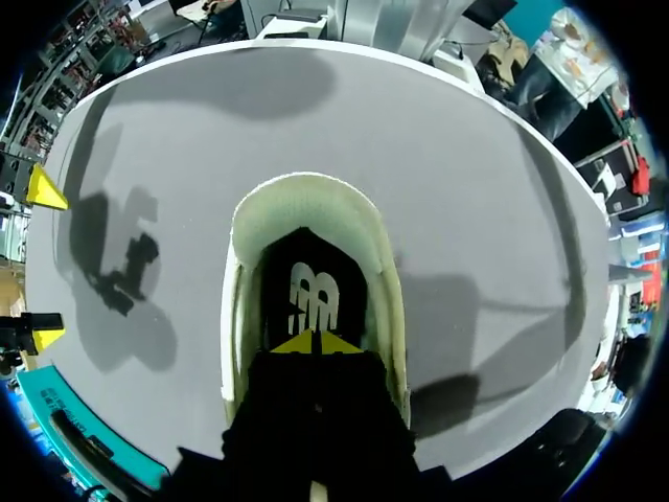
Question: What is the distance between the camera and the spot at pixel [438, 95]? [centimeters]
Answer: Approx. 20.0 cm.

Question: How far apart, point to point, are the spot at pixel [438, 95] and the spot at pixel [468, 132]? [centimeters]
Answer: Approx. 6.0 cm.

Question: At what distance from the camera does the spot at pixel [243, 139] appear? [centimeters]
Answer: Approx. 18.0 cm.

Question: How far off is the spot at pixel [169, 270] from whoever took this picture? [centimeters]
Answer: Approx. 16.4 cm.

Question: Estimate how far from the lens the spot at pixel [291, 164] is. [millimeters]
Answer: Approx. 179 mm.

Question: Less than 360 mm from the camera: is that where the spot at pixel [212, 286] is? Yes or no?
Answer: Yes.

